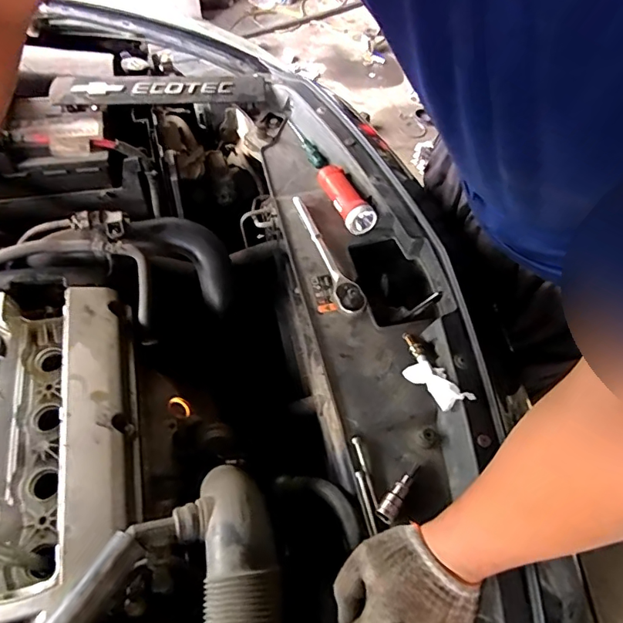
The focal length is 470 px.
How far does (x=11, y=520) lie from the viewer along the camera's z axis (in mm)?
535

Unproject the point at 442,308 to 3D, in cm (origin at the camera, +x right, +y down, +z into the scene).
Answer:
(17.0, -0.4, 60.7)

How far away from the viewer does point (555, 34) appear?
0.224 m

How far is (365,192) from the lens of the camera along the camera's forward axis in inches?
27.45

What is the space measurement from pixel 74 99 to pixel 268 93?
334 millimetres

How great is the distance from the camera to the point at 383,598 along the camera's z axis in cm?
40.2

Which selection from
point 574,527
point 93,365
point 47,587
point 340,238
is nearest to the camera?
point 574,527

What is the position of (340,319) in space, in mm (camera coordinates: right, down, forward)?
(37, 10, 602)

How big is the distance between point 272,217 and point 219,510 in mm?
533

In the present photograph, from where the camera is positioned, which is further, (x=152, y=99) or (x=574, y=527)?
(x=152, y=99)

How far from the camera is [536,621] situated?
15.91 inches

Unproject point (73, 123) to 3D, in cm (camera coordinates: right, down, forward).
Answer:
(-40.4, -31.9, 79.8)

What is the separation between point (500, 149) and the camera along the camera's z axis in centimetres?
36.3

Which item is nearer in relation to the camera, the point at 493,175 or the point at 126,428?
the point at 493,175

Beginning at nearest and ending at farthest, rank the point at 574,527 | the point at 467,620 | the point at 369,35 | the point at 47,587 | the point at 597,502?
the point at 597,502 < the point at 574,527 < the point at 467,620 < the point at 47,587 < the point at 369,35

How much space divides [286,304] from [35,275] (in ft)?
1.211

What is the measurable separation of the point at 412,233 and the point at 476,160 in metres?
0.229

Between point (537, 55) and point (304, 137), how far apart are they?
58.2cm

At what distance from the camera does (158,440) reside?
69.5cm

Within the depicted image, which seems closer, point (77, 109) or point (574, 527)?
point (574, 527)

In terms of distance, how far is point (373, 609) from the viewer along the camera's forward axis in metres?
0.404

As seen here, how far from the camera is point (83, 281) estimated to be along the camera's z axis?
26.52 inches

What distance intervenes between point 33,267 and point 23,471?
27.1cm
